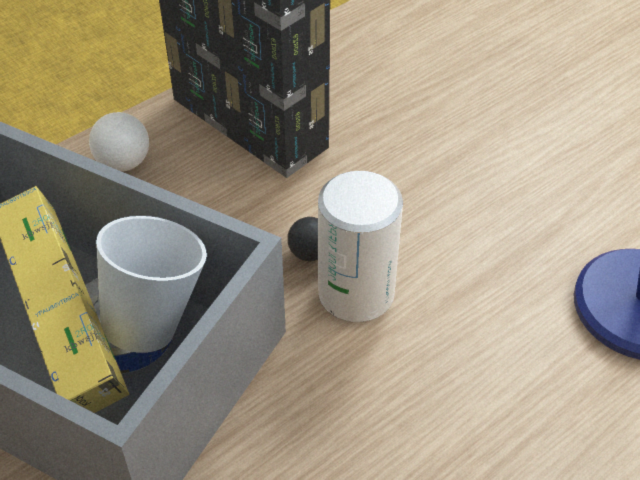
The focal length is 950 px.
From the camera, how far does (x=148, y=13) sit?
220.0 cm

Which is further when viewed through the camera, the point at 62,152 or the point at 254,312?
the point at 62,152

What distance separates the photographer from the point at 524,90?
3.324 ft

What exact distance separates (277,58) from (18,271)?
280mm

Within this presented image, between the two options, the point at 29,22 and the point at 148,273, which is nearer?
the point at 148,273

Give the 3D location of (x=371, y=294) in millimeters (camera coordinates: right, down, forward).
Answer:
(42, 45, 781)

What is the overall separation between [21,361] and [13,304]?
0.062 metres

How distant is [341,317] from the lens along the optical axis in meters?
0.806

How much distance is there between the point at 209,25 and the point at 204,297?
25.2 cm

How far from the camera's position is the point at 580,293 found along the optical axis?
81.1 cm

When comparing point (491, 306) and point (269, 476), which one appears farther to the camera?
point (491, 306)

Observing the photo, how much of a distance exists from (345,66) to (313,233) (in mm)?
282

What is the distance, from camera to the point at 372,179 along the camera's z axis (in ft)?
2.470

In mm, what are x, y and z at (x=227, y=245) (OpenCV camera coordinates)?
(-71, 4, 737)

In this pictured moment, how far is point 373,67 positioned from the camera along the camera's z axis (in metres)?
1.039

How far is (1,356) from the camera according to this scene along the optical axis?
0.785 meters

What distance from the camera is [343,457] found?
28.64 inches
